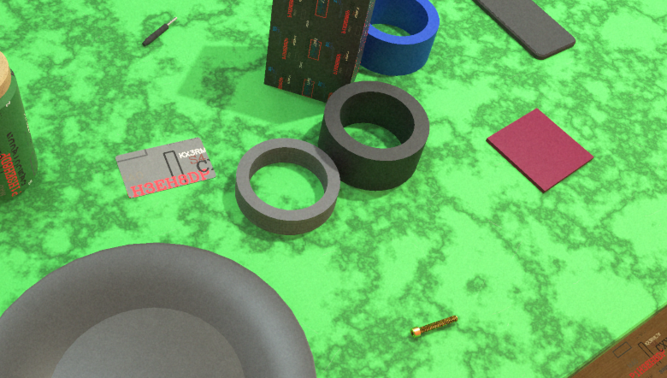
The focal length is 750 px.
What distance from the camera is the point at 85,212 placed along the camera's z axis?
68.7cm

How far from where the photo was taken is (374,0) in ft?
2.479

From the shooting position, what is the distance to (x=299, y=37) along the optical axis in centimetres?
75.4

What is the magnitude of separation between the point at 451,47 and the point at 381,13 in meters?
0.093

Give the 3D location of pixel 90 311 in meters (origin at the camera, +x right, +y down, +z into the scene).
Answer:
(-0.202, 0.102, 0.621)

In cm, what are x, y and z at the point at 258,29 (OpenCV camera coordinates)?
(-8.7, -18.6, 87.1)

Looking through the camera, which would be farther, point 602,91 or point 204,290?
point 602,91

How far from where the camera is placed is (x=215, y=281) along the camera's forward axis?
64.8 cm

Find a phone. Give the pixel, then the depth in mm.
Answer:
[522, 20], 942 mm

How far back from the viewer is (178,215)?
0.700m

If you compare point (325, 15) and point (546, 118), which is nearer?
point (325, 15)

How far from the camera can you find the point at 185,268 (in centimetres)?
65.1

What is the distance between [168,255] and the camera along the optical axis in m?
0.654

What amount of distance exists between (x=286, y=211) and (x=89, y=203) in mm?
183

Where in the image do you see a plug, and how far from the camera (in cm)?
(158, 32), 83.4 cm

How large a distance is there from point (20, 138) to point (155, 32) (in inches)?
9.48

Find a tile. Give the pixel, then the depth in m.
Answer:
(540, 150), 0.815 m

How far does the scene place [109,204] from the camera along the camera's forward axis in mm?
695

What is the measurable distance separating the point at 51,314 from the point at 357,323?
0.841 feet

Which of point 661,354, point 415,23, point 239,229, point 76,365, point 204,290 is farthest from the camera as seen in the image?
point 661,354
